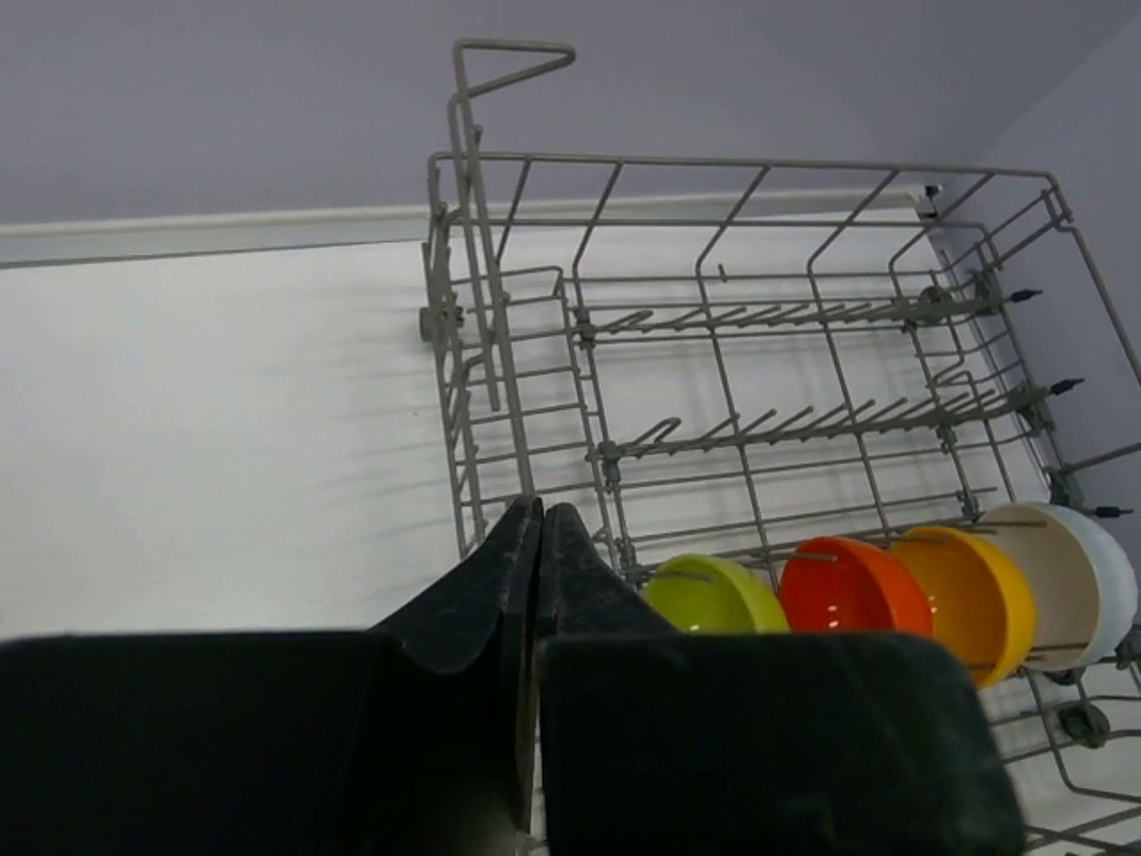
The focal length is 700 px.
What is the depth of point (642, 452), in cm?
51.2
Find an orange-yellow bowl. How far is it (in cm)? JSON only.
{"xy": [985, 614], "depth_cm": 43.5}
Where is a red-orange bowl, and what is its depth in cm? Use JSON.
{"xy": [842, 584], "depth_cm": 44.4}
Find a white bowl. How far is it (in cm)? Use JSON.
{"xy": [1075, 566], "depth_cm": 45.0}
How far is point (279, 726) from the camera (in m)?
0.032
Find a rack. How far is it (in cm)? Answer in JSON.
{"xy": [774, 361], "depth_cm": 57.9}
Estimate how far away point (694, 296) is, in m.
0.581
